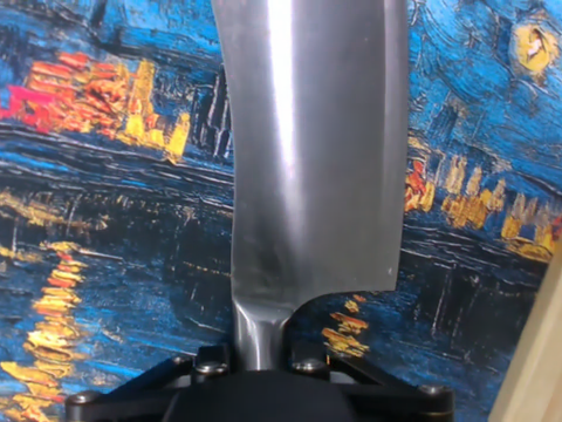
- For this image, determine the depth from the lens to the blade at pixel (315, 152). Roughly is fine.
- About 22 centimetres.
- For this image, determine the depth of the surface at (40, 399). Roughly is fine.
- About 25 centimetres.
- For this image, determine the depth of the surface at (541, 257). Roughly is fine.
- About 27 centimetres.
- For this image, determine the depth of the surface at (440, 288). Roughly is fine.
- About 27 centimetres.
